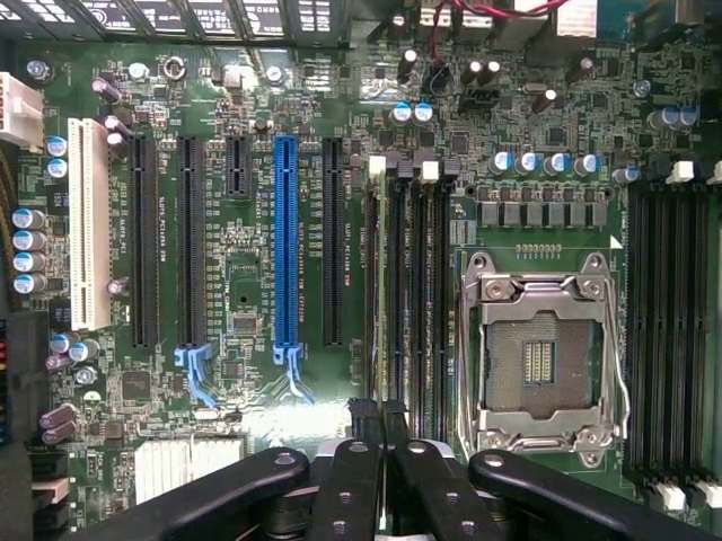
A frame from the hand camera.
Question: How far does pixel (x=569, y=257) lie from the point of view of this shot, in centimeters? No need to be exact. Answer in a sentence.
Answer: The depth of pixel (x=569, y=257) is 21 cm.

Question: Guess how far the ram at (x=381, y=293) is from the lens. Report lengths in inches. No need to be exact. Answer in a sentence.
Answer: Relative to the camera, the ram at (x=381, y=293) sits at a depth of 8 in.

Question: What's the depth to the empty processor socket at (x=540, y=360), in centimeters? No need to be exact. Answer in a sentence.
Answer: The empty processor socket at (x=540, y=360) has a depth from the camera of 21 cm.

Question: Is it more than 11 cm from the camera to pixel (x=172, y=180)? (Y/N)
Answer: Y

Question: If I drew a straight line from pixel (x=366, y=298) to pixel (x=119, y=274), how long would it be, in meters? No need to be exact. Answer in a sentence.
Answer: The Euclidean distance from pixel (x=366, y=298) to pixel (x=119, y=274) measures 0.11 m.

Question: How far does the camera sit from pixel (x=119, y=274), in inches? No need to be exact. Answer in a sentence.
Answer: The estimated depth of pixel (x=119, y=274) from the camera is 8 in.

